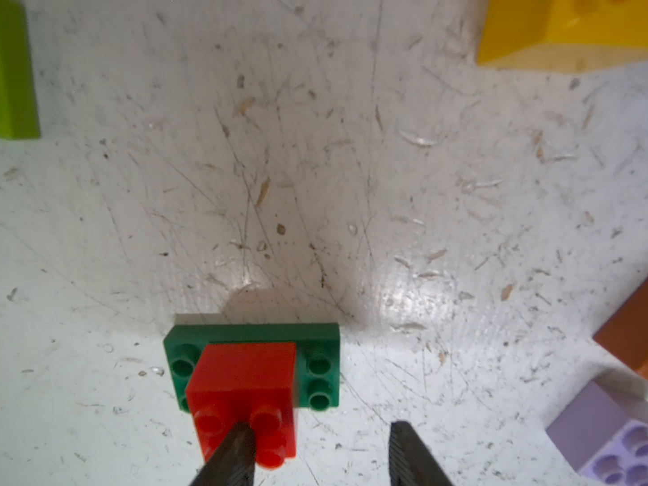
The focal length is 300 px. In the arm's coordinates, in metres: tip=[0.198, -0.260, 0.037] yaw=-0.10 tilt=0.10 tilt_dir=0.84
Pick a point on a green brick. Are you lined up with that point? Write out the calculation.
Green brick: pixel (316, 337)
Spot straight below the gripper: (319, 396)
Error right in the picture: about -0.001 m
Error up in the picture: about 0.021 m
Picture right, in the arm's axes = (cos(yaw), sin(yaw)) = (cos(-0.10), sin(-0.10)) = (0.995, -0.100)
Picture up, in the arm's axes = (-sin(yaw), cos(yaw)) = (0.100, 0.995)
Move = error right * picture right + error up * picture up = -0.001 * (0.995, -0.100) + 0.021 * (0.100, 0.995) = (0.001, 0.021) m
Target = tip + move = (0.198, -0.260) + (0.001, 0.021) = (0.199, -0.239) m
Distance to move = sqrt(0.001^2 + 0.021^2) = 0.021 m
Lined up (within 0.02 m)? 0.021 >= 0.02, so no
